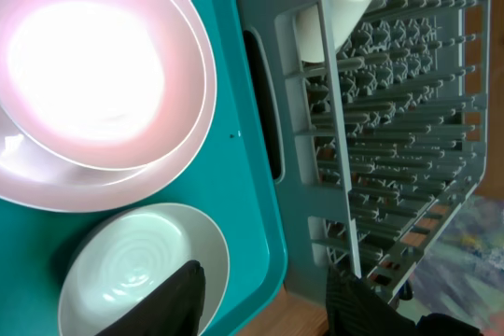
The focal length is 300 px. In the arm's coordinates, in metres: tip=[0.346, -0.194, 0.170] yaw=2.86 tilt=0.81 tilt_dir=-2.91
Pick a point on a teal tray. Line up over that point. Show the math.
Teal tray: pixel (24, 239)
Spot straight below the gripper: (113, 200)
Gap right in the picture ≈ -0.049 m
Gap up in the picture ≈ -0.022 m
Picture right, in the arm's axes = (cos(yaw), sin(yaw)) = (cos(2.86), sin(2.86)) = (-0.961, 0.278)
Picture up, in the arm's axes = (-sin(yaw), cos(yaw)) = (-0.278, -0.961)
Move = gap right × picture right + gap up × picture up = -0.049 × (-0.961, 0.278) + (-0.022) × (-0.278, -0.961) = (0.053, 0.008) m
Goal = tip + move = (0.346, -0.194) + (0.053, 0.008) = (0.399, -0.186) m
Length of the move = √(0.053² + 0.008²) = 0.054 m
Lined up before the move (within 0.02 m)? 0.054 ≥ 0.02, so no
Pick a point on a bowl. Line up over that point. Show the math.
Bowl: pixel (96, 79)
Spot straight below the gripper: (113, 200)
Gap right in the picture ≈ -0.004 m
Gap up in the picture ≈ 0.084 m
Picture right, in the arm's axes = (cos(yaw), sin(yaw)) = (cos(2.86), sin(2.86)) = (-0.961, 0.278)
Picture up, in the arm's axes = (-sin(yaw), cos(yaw)) = (-0.278, -0.961)
Move = gap right × picture right + gap up × picture up = -0.004 × (-0.961, 0.278) + 0.084 × (-0.278, -0.961) = (-0.020, -0.082) m
Goal = tip + move = (0.346, -0.194) + (-0.020, -0.082) = (0.326, -0.276) m
Length of the move = √((-0.020)² + (-0.082)²) = 0.084 m
Lined up before the move (within 0.02 m)? 0.084 ≥ 0.02, so no
